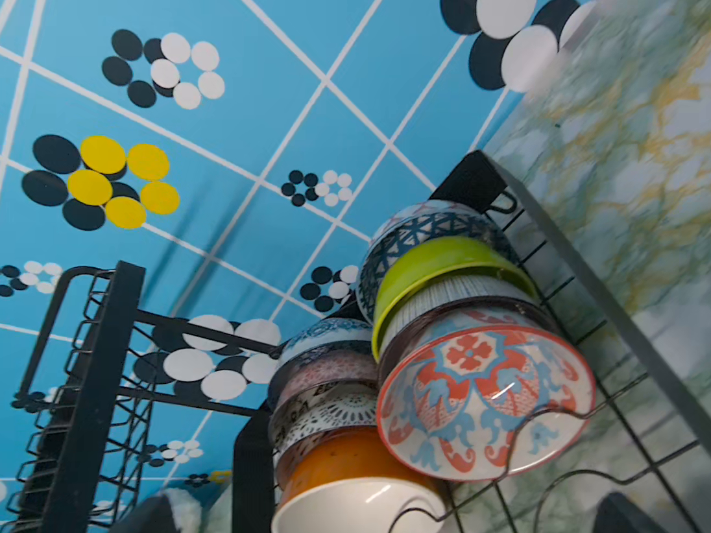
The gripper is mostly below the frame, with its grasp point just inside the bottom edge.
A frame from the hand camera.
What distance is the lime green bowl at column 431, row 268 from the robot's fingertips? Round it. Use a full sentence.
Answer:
The Euclidean distance from the gripper fingertips to the lime green bowl at column 431, row 268 is 0.18 metres.
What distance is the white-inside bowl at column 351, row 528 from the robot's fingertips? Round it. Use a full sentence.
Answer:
The Euclidean distance from the gripper fingertips to the white-inside bowl at column 351, row 528 is 0.28 metres.
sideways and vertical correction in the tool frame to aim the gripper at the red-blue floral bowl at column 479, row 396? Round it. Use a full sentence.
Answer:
The in-plane displacement from the gripper axis to the red-blue floral bowl at column 479, row 396 amounts to 0.07 metres right and 0.11 metres down.
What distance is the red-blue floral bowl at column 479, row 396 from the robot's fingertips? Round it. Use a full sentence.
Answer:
The Euclidean distance from the gripper fingertips to the red-blue floral bowl at column 479, row 396 is 0.21 metres.
